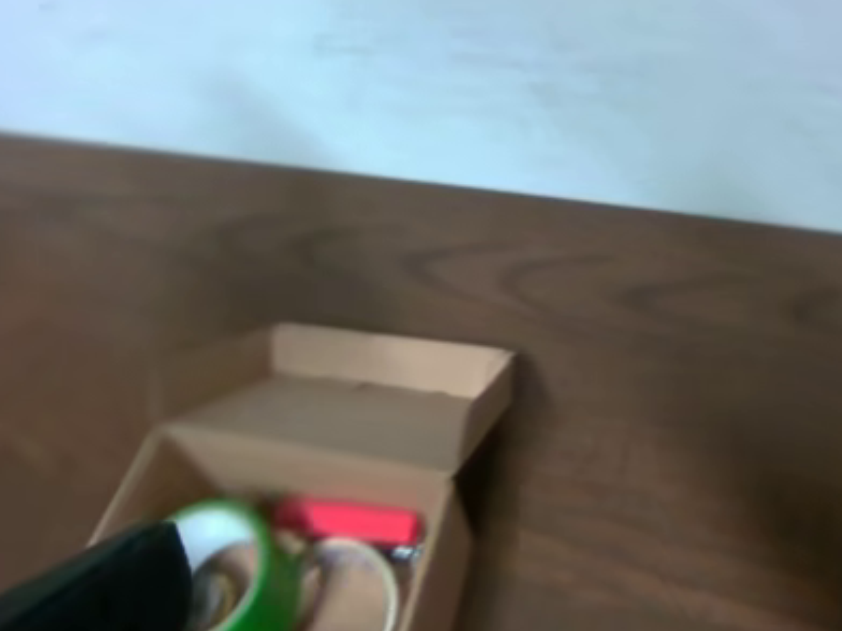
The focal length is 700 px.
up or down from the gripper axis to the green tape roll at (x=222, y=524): down
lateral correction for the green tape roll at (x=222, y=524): left
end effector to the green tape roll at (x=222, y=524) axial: 0.263 m
